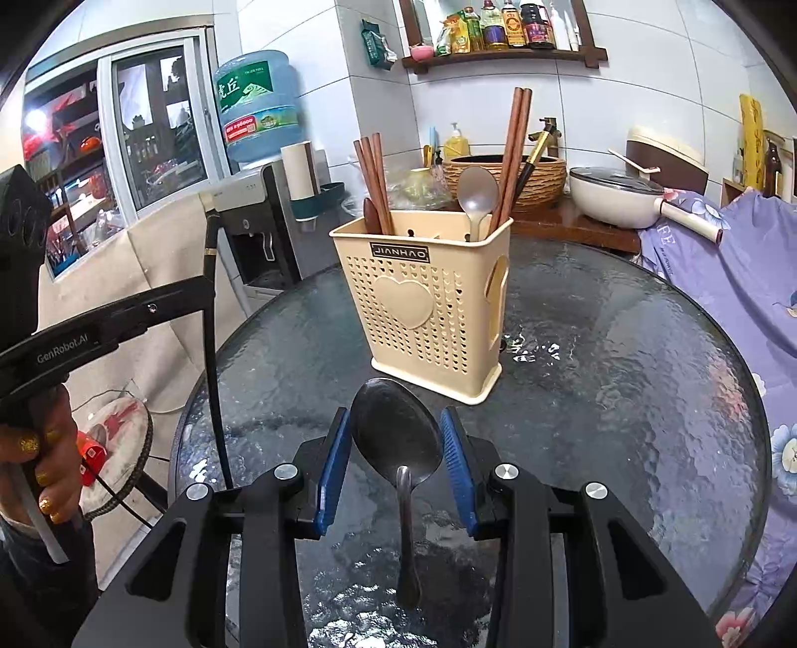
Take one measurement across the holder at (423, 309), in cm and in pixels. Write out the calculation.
True size ≈ 16.5 cm
Edge pixels: (409, 381), (422, 211)
Apparent size = sqrt((422 - 409)^2 + (381 - 211)^2) = 170 px
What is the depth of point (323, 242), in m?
0.991
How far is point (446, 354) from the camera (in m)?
0.255
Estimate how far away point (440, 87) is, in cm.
89.9
